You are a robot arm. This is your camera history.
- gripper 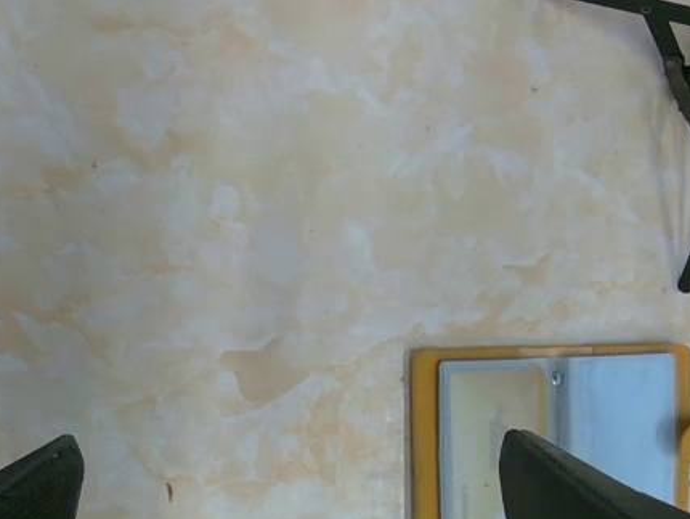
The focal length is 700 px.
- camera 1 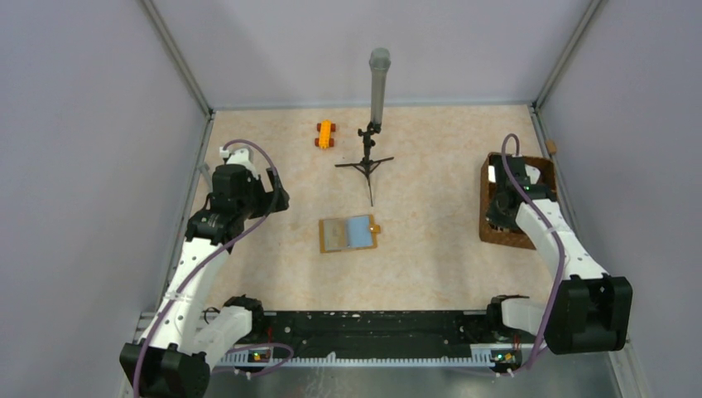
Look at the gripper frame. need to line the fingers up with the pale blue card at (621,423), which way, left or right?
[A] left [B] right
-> B
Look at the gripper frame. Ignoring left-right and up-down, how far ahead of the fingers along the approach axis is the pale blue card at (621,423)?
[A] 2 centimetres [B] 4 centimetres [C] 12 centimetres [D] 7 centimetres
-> C
